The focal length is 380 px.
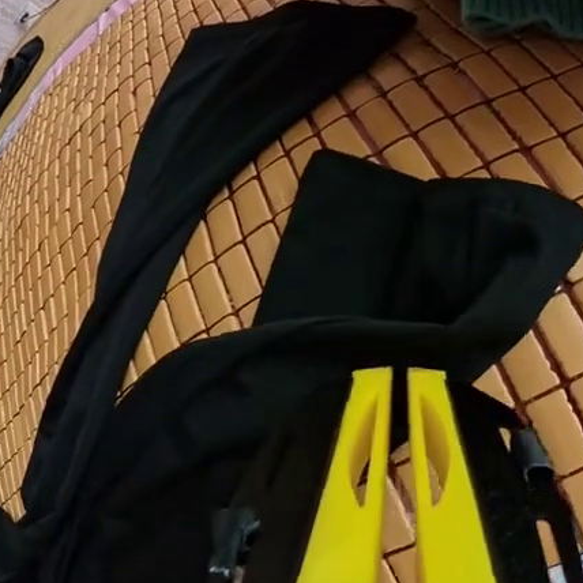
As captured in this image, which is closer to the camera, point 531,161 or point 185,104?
point 531,161

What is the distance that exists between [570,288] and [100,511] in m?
0.333

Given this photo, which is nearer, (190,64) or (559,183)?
(559,183)

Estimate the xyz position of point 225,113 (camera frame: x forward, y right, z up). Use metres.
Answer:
(0.270, -0.052, 0.128)

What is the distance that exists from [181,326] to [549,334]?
8.13 inches

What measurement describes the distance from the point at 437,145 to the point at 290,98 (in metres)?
0.105

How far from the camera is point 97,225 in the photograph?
1.098ft

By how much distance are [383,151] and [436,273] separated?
0.267 feet

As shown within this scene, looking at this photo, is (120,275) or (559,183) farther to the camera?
(120,275)

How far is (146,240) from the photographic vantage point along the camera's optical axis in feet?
0.882

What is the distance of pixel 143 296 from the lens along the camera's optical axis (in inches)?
10.14

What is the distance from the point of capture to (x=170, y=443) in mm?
208

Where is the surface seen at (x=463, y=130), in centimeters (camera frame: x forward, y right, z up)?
(18.1, 8.5, 8.9)

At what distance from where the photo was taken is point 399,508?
0.151 metres

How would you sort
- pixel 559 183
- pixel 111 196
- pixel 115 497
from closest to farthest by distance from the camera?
1. pixel 559 183
2. pixel 115 497
3. pixel 111 196

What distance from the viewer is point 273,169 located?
235 millimetres

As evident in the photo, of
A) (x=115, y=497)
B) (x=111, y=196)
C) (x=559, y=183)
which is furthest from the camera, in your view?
(x=111, y=196)

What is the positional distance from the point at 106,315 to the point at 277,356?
0.159 meters

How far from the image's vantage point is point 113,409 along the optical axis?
24.7 cm

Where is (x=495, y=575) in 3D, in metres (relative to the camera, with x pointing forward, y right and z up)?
(0.045, 0.032, -0.048)

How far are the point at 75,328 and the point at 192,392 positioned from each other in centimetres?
17.8

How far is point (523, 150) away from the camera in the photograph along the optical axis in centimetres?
16.3

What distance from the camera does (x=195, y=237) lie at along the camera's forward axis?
0.253 meters
